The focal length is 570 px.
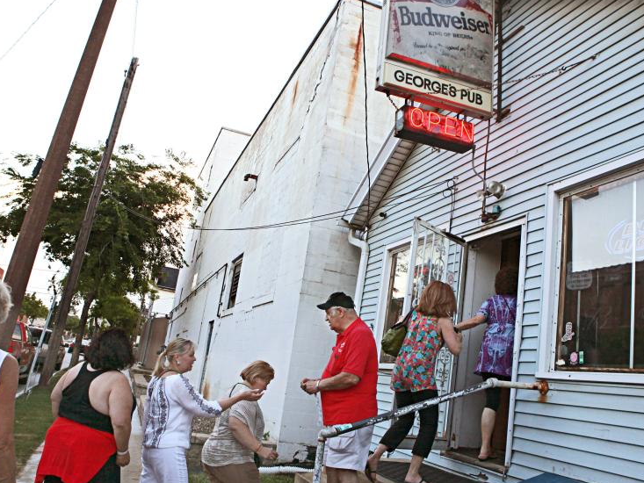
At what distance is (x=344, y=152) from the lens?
10496 mm

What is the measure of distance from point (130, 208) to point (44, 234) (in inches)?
123

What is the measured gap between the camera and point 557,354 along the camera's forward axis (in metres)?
4.78

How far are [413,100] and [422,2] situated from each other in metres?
1.19

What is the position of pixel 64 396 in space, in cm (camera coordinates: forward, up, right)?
(346, -91, -152)

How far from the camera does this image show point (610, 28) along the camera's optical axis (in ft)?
16.6

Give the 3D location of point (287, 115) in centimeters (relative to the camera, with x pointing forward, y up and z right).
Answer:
(1450, 318, -86)

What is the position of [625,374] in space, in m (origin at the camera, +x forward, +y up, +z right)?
(4.06, -0.95, 2.17)

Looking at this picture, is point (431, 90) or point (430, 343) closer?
point (430, 343)

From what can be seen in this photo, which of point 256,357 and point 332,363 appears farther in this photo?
point 256,357

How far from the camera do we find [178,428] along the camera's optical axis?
3.84m

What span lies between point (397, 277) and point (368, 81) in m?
4.94

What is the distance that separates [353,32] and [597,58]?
6.85 metres

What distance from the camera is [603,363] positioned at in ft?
14.3

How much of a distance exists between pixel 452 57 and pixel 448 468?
4.35 meters

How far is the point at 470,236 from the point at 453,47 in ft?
6.96

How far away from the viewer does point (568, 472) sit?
4298mm

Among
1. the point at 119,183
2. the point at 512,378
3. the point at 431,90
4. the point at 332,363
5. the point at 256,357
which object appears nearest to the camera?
the point at 332,363

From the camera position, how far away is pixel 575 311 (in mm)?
4760

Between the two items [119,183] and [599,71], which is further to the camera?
[119,183]

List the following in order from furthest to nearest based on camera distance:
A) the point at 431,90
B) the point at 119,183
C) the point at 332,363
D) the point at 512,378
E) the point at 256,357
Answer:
the point at 119,183, the point at 256,357, the point at 431,90, the point at 512,378, the point at 332,363

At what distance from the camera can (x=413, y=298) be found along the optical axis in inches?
252

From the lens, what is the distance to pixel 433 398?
454cm
